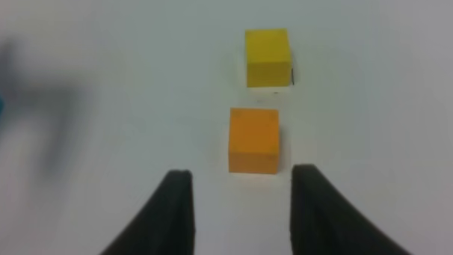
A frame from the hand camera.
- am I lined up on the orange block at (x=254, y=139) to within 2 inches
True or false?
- False
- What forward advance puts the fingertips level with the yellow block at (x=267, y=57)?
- Roughly 11.2 inches.
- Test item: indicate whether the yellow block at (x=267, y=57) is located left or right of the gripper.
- I'd say right.
